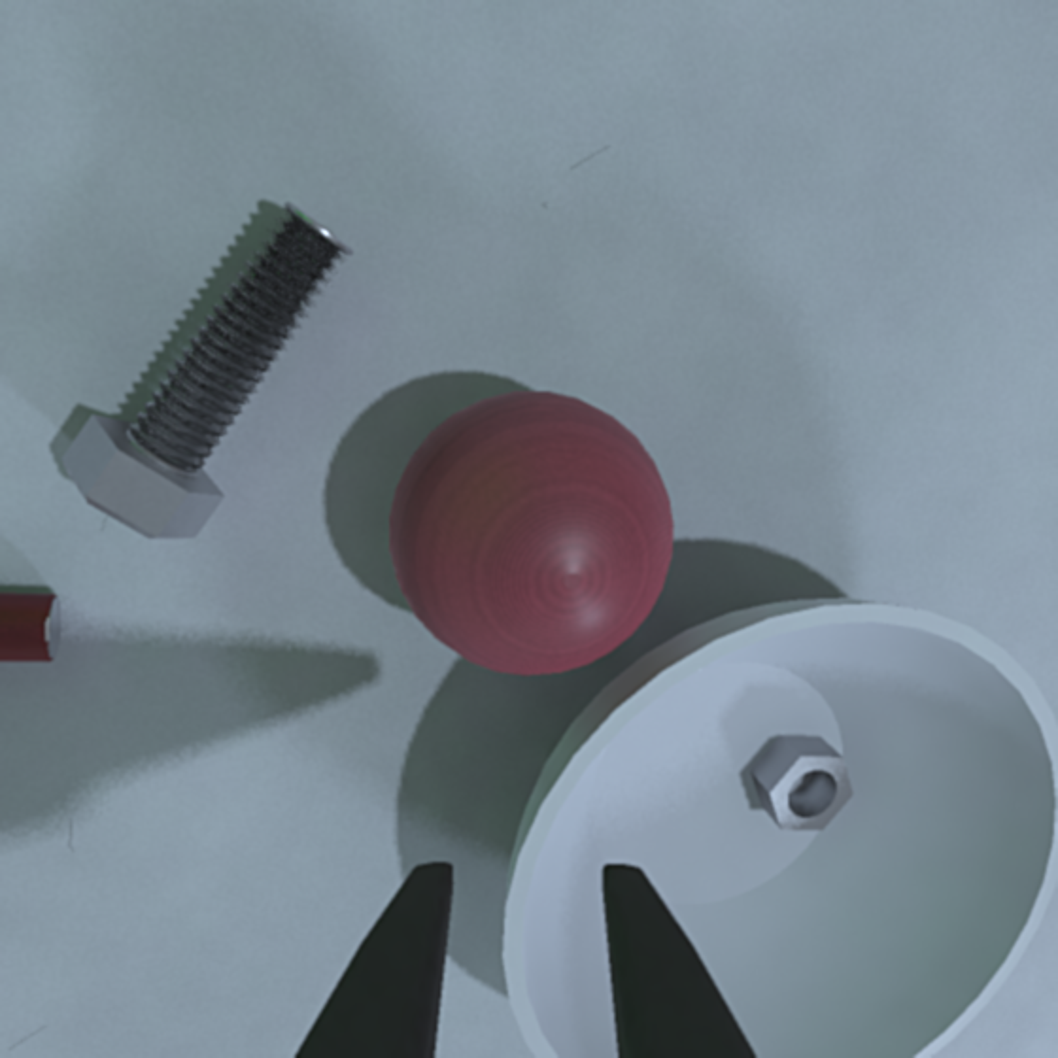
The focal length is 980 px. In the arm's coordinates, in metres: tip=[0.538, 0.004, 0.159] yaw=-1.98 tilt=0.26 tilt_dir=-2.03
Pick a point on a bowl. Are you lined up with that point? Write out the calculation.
Bowl: at (798, 905)
Spot straight below the gripper: (436, 650)
Error right in the image ≈ 0.072 m
Error up in the image ≈ -0.061 m
Image right, in the arm's axes = (cos(yaw), sin(yaw)) = (cos(-1.98), sin(-1.98)) = (-0.398, -0.917)
Image up, in the arm's axes = (-sin(yaw), cos(yaw)) = (0.917, -0.398)
Move = error right × image right + error up × image up = 0.072 × (-0.398, -0.917) + (-0.061) × (0.917, -0.398) = (-0.085, -0.042) m
Goal = tip + move = (0.538, 0.004) + (-0.085, -0.042) = (0.453, -0.038) m
Length of the move = √((-0.085)² + (-0.042)²) = 0.095 m
Lined up (within 0.02 m)? 0.095 ≥ 0.02, so no
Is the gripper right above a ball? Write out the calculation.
Ball: at (531, 533)
Spot straight below the gripper: (436, 650)
Error right in the image ≈ 0.007 m
Error up in the image ≈ 0.035 m
Image right, in the arm's axes = (cos(yaw), sin(yaw)) = (cos(-1.98), sin(-1.98)) = (-0.398, -0.917)
Image up, in the arm's axes = (-sin(yaw), cos(yaw)) = (0.917, -0.398)
Move = error right × image right + error up × image up = 0.007 × (-0.398, -0.917) + 0.035 × (0.917, -0.398) = (0.029, -0.020) m
Goal = tip + move = (0.538, 0.004) + (0.029, -0.020) = (0.567, -0.016) m
Length of the move = √(0.029² + (-0.020)²) = 0.035 m
Lined up (within 0.02 m)? 0.035 ≥ 0.02, so no
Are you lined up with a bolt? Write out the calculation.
Bolt: at (203, 393)
Spot straight below the gripper: (436, 650)
Error right in the image ≈ -0.034 m
Error up in the image ≈ 0.049 m
Image right, in the arm's axes = (cos(yaw), sin(yaw)) = (cos(-1.98), sin(-1.98)) = (-0.398, -0.917)
Image up, in the arm's axes = (-sin(yaw), cos(yaw)) = (0.917, -0.398)
Move = error right × image right + error up × image up = -0.034 × (-0.398, -0.917) + 0.049 × (0.917, -0.398) = (0.058, 0.012) m
Goal = tip + move = (0.538, 0.004) + (0.058, 0.012) = (0.596, 0.016) m
Length of the move = √(0.058² + 0.012²) = 0.059 m
Lined up (within 0.02 m)? 0.059 ≥ 0.02, so no
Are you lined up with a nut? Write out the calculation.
Nut: at (813, 794)
Spot straight below the gripper: (436, 650)
Error right in the image ≈ 0.074 m
Error up in the image ≈ -0.035 m
Image right, in the arm's axes = (cos(yaw), sin(yaw)) = (cos(-1.98), sin(-1.98)) = (-0.398, -0.917)
Image up, in the arm's axes = (-sin(yaw), cos(yaw)) = (0.917, -0.398)
Move = error right × image right + error up × image up = 0.074 × (-0.398, -0.917) + (-0.035) × (0.917, -0.398) = (-0.062, -0.054) m
Goal = tip + move = (0.538, 0.004) + (-0.062, -0.054) = (0.476, -0.050) m
Length of the move = √((-0.062)² + (-0.054)²) = 0.082 m
Lined up (within 0.02 m)? 0.082 ≥ 0.02, so no
